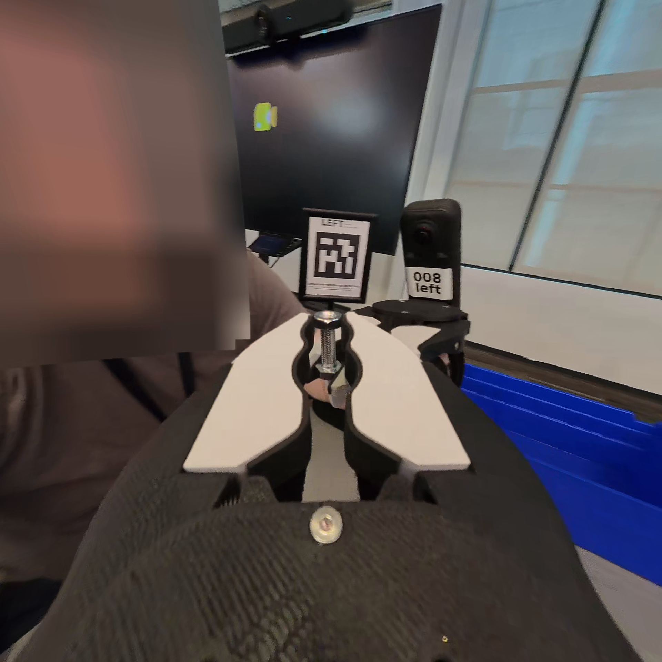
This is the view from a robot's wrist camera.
Depth of the spot at (x=89, y=489) from the viewer? Report lengths in m.
0.30 m

What depth does the camera see the spot at (x=483, y=72) at? Report lengths in m.
2.24 m

From the camera's point of view, is the spot at (x=402, y=125) or the spot at (x=552, y=374) farther away?
the spot at (x=552, y=374)

